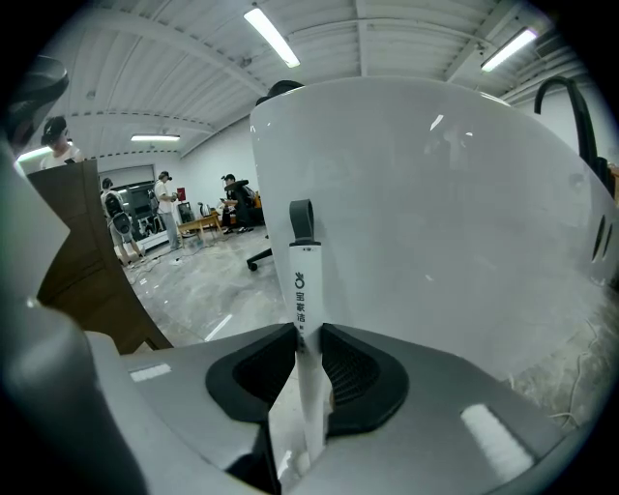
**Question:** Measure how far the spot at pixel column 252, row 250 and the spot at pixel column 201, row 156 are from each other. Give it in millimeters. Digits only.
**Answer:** 4095

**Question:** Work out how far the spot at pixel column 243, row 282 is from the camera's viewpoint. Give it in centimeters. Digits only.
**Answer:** 88.9

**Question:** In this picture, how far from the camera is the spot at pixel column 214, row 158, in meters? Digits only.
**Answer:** 3.156

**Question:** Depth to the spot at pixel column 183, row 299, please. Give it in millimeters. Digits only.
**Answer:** 759

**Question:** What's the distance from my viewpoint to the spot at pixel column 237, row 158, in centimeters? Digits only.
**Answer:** 304.8

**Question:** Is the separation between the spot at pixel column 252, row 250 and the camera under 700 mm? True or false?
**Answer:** False

